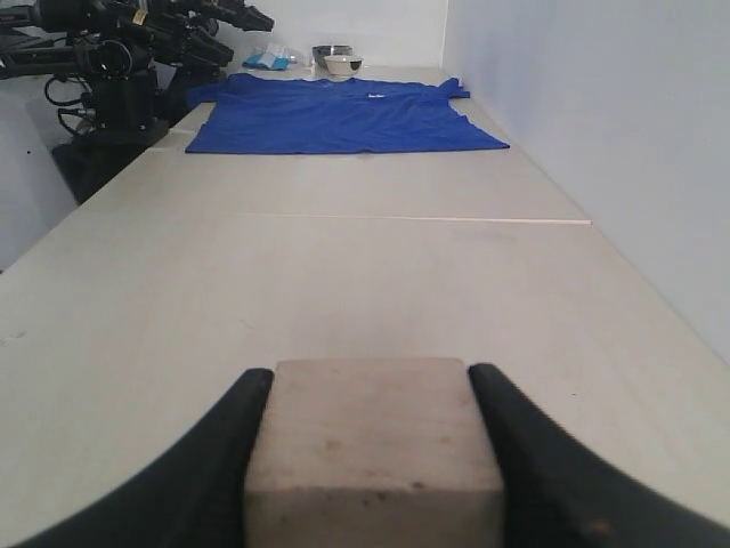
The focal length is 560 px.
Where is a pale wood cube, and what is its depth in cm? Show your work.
Location: (373, 457)
Edges: (253, 453), (493, 453)
Span in pixels = 493 − 253 = 240 px
True span ≈ 3.7 cm
Depth = focal length × true span / span in pixels = 560 × 3.7 / 240 = 8.6 cm
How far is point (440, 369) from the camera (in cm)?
11.1
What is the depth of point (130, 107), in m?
1.03
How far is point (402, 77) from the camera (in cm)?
180.6
